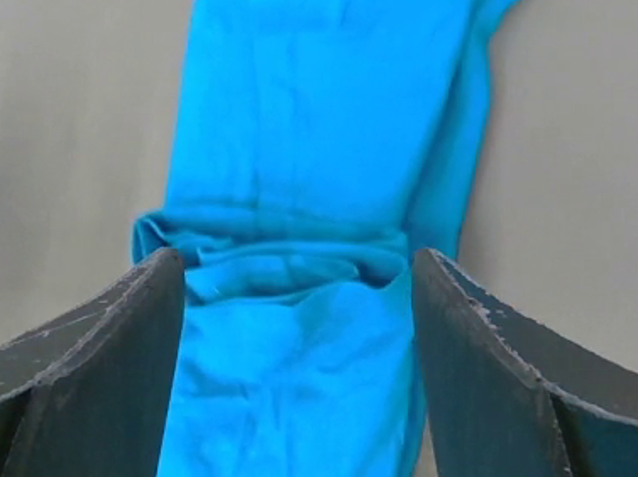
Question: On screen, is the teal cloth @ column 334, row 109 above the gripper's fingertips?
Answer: yes

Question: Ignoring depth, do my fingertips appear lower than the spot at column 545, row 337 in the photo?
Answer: no

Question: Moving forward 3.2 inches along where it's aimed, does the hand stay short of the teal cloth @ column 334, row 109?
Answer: yes

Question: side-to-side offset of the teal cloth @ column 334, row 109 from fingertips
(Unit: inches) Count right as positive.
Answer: 0.6

